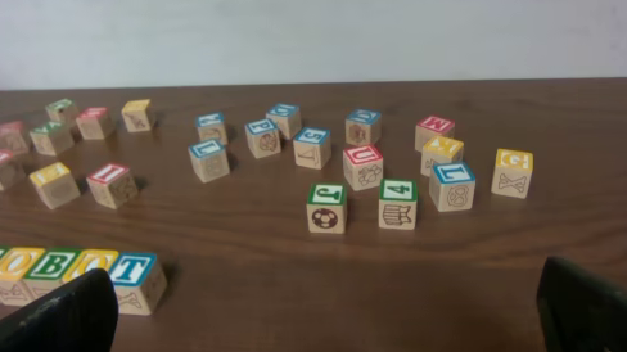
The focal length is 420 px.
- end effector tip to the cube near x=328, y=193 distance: 25.3 cm
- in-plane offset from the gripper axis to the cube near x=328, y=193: right by 0.8 cm and down by 10.5 cm
